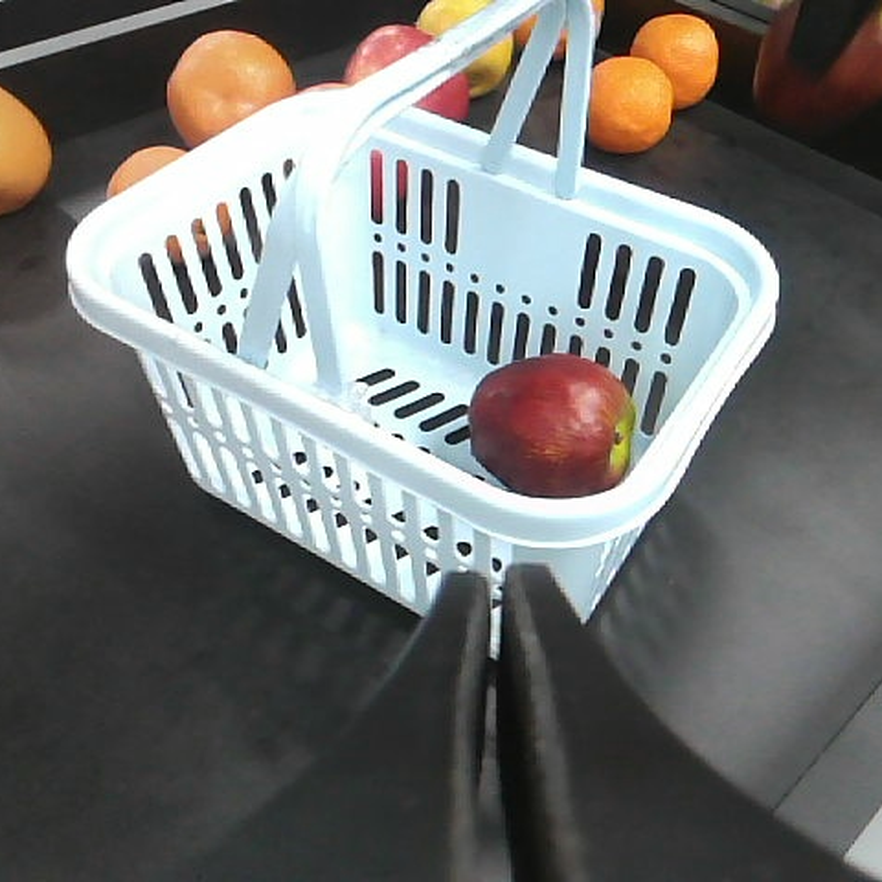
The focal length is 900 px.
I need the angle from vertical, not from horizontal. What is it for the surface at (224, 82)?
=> about 46°
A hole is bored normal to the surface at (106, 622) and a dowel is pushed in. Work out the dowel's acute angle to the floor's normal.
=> about 0°
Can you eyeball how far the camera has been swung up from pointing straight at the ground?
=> about 42°
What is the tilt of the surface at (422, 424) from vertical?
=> about 86°
